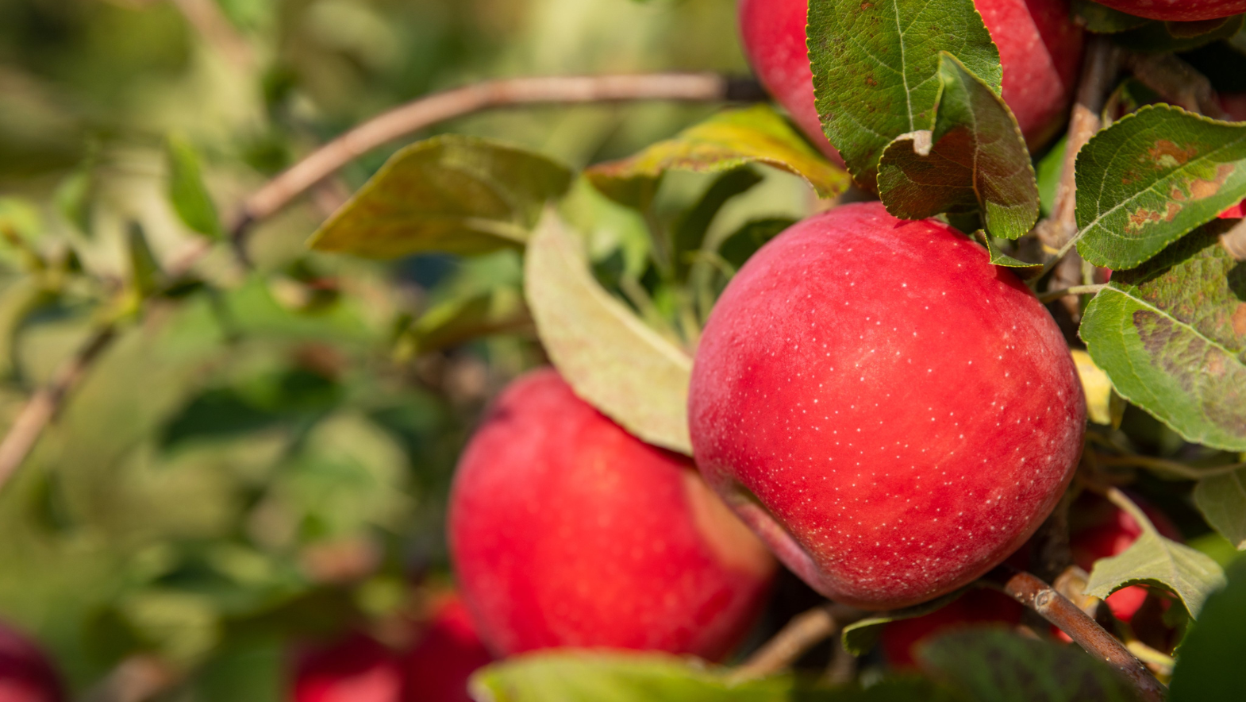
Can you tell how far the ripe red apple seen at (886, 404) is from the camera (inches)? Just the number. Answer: 9.1
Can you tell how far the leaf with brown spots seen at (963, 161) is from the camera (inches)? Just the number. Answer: 8.9
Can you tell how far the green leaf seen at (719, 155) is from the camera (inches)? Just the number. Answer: 10.2
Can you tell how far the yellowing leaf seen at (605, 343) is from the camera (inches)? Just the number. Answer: 12.0
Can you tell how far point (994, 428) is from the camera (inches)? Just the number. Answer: 9.0
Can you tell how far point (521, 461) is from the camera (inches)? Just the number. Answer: 12.7
